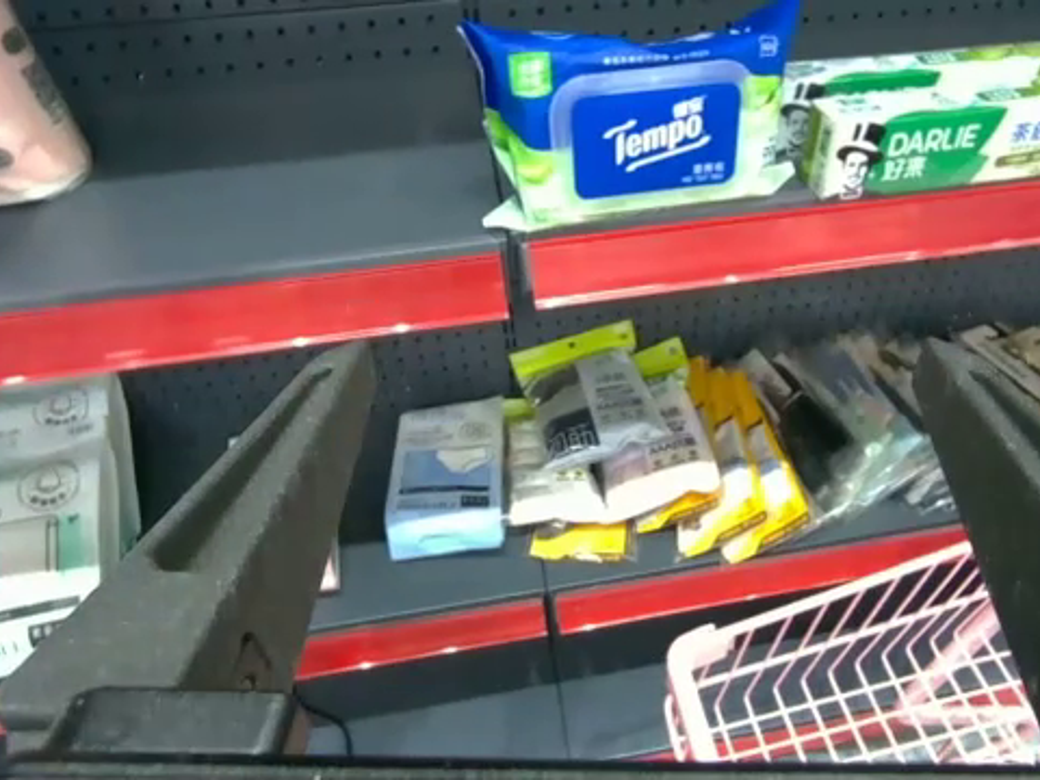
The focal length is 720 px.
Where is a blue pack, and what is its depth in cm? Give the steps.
Location: (627, 122)
Endpoints: (486, 125), (778, 105)
Span in the image = sqrt((778 - 486)**2 + (125 - 105)**2) = 293 px
True span ~ 16.6 cm
Depth = focal length * true span / span in the image = 720 * 16.6 / 293 = 40.8 cm
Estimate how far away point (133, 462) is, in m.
0.84
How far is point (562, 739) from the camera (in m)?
0.99
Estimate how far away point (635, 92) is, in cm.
38.0
